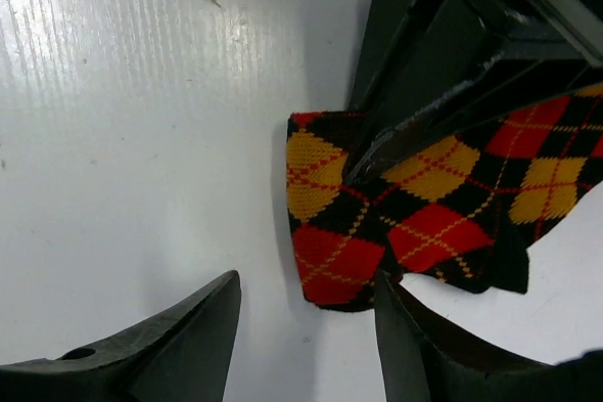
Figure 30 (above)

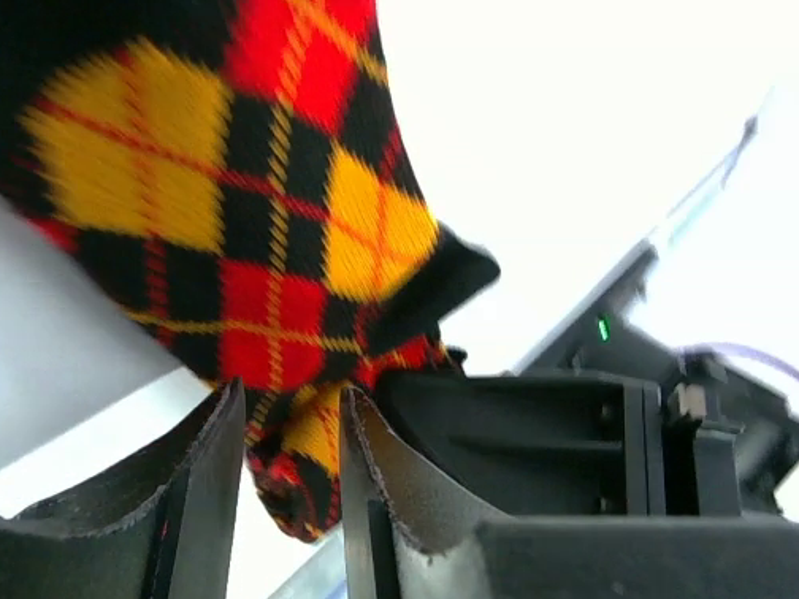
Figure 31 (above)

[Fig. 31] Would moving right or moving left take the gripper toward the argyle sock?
left
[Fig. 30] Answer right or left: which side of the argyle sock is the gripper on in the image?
left
